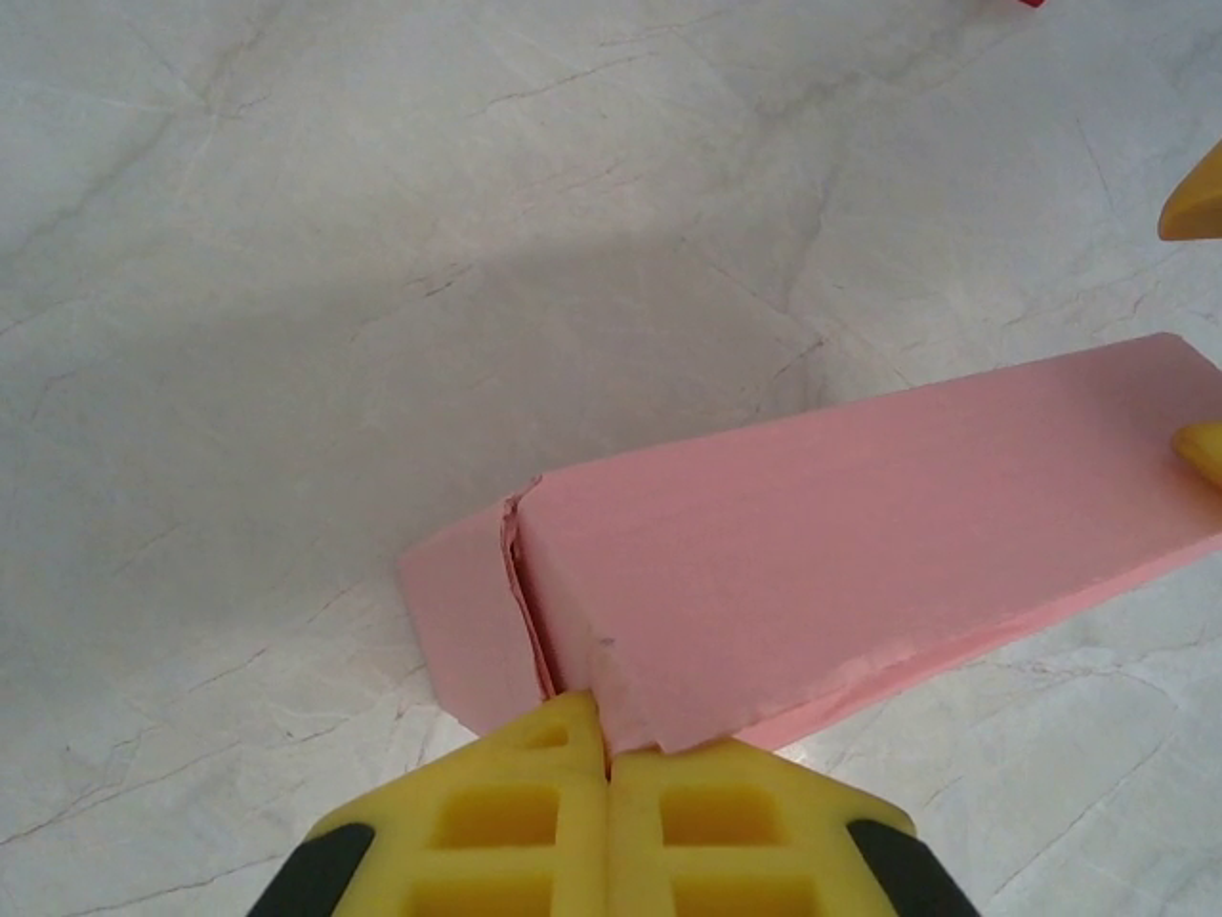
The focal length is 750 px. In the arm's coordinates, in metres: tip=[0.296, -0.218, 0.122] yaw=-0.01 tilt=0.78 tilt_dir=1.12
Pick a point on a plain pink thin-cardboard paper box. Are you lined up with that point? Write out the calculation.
Plain pink thin-cardboard paper box: at (860, 526)
Where the gripper would land, going straight down: (466, 700)
Offset right in the picture ≈ 0.036 m
Offset up in the picture ≈ 0.027 m
Picture right, in the arm's axes = (cos(yaw), sin(yaw)) = (cos(-0.01), sin(-0.01)) = (1.000, -0.010)
Picture up, in the arm's axes = (-sin(yaw), cos(yaw)) = (0.010, 1.000)
Move = offset right * picture right + offset up * picture up = 0.036 * (1.000, -0.010) + 0.027 * (0.010, 1.000) = (0.036, 0.027) m
Goal = tip + move = (0.296, -0.218) + (0.036, 0.027) = (0.332, -0.191) m
Distance to move = sqrt(0.036^2 + 0.027^2) = 0.045 m
Lined up (within 0.02 m)? 0.045 >= 0.02, so no
